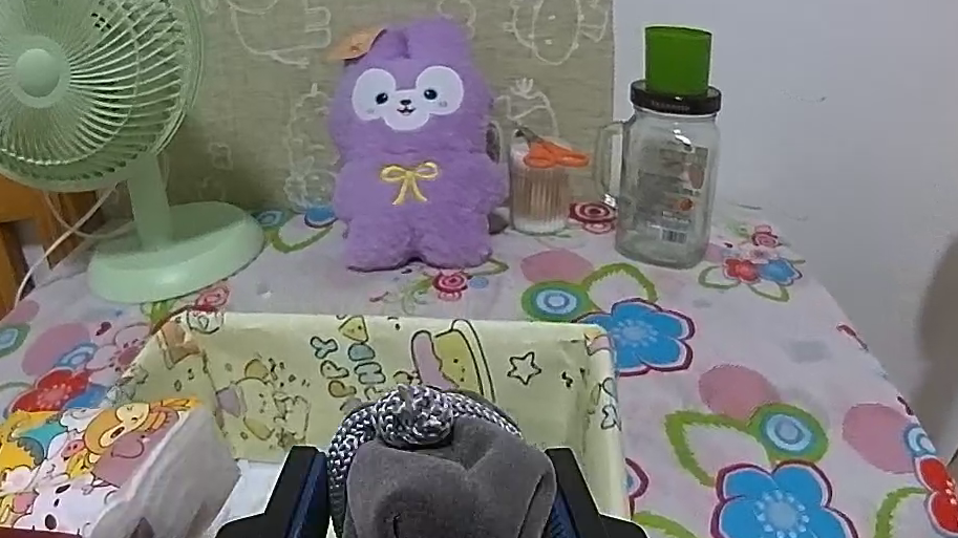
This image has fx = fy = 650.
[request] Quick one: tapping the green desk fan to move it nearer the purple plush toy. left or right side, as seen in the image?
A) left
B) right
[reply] A
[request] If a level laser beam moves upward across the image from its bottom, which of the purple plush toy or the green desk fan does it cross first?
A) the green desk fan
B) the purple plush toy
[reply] B
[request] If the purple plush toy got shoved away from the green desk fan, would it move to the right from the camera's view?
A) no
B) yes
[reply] B
